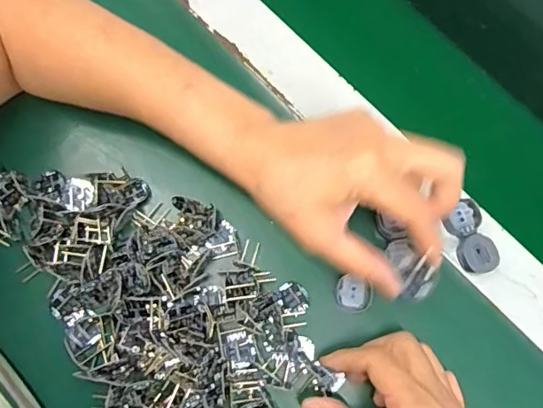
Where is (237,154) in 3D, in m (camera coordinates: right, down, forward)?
(-0.021, -0.030, 0.309)

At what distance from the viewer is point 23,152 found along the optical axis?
38.4 cm

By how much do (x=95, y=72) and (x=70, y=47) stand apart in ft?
0.073

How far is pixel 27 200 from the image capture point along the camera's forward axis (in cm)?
37.1

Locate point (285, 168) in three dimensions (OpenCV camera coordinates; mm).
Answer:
(8, -21, 294)

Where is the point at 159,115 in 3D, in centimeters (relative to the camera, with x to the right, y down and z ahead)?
(-7.1, -5.6, 32.0)

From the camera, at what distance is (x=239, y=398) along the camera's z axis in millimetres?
344

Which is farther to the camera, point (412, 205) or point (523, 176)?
point (523, 176)

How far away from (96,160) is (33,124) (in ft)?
0.171

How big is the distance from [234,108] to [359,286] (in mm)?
153

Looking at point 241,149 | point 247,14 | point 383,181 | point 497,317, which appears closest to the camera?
point 383,181

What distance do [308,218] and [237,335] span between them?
112 mm

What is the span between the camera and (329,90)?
0.393 metres

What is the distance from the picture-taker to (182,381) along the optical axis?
12.95 inches

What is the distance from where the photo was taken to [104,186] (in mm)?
362

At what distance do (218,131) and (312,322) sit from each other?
154 millimetres

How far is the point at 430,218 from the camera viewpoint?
29.4cm

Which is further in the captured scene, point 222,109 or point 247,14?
point 247,14

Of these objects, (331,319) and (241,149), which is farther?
(331,319)

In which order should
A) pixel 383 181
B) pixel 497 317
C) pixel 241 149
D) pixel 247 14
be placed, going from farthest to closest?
pixel 247 14, pixel 497 317, pixel 241 149, pixel 383 181

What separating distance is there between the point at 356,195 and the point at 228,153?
0.085 metres

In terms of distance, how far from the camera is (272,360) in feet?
1.150

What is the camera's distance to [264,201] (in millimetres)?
298
